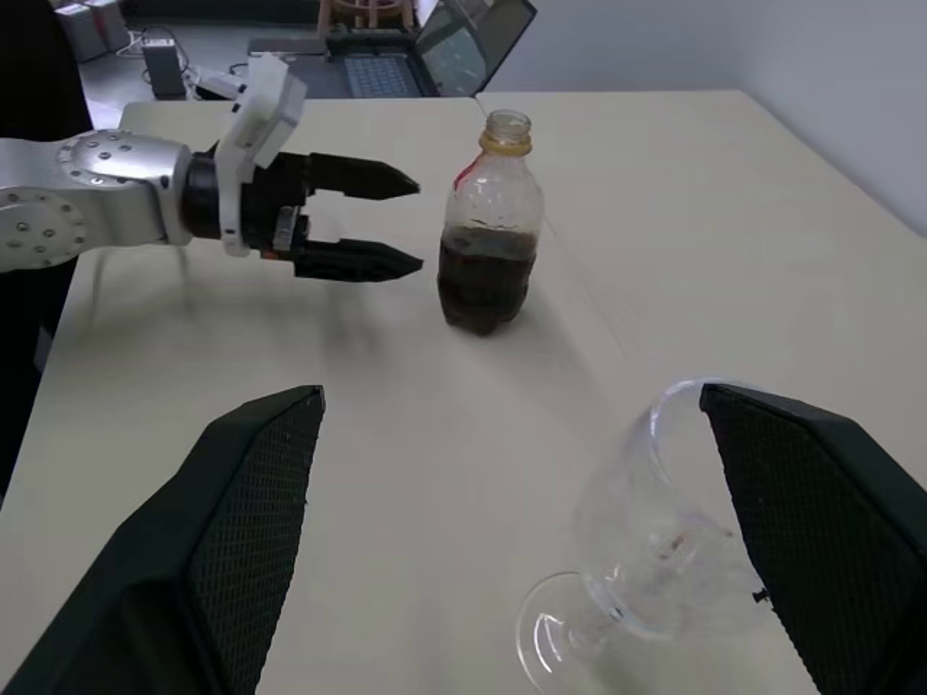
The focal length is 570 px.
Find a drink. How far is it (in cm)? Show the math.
Location: (487, 264)
Opposite edges: (439, 275), (527, 287)
Span in the image = sqrt((527 - 439)^2 + (287 - 275)^2) = 89 px
Real span: about 6.2 cm
Distance = focal length * real span / span in the image = 570 * 6.2 / 89 = 39.7 cm
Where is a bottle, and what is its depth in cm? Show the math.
Location: (494, 217)
Opposite edges: (447, 214), (539, 230)
Span in the image = sqrt((539 - 447)^2 + (230 - 214)^2) = 93 px
Real span: about 6.2 cm
Distance = focal length * real span / span in the image = 570 * 6.2 / 93 = 38.0 cm
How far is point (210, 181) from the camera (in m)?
0.335
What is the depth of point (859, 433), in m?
0.074
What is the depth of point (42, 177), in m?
0.311
